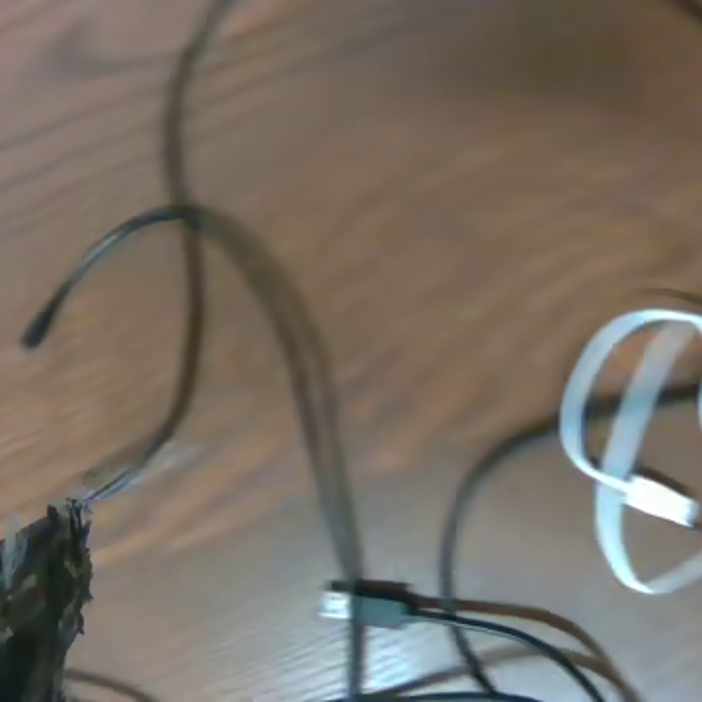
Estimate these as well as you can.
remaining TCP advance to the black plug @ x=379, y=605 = 150 mm
